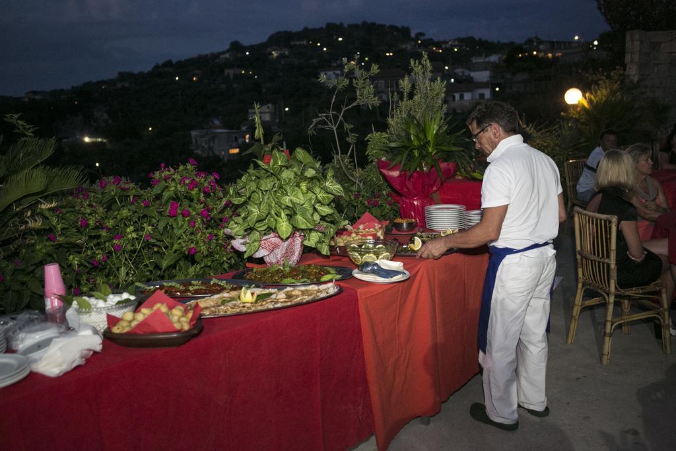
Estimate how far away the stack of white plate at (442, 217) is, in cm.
366.8
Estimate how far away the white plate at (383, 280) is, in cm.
256.1
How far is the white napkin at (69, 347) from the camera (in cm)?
155.3
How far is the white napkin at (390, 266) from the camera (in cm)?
271.5
